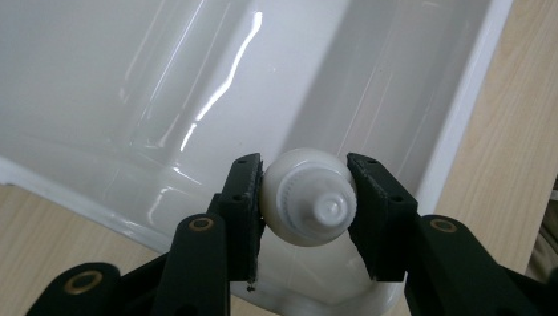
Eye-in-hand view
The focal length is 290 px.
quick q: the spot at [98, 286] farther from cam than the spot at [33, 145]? no
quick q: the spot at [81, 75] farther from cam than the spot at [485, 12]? yes
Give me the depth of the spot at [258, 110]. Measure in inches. 8.9 in
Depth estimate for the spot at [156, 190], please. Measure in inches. 8.5 in
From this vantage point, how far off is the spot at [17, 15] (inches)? 9.2 in
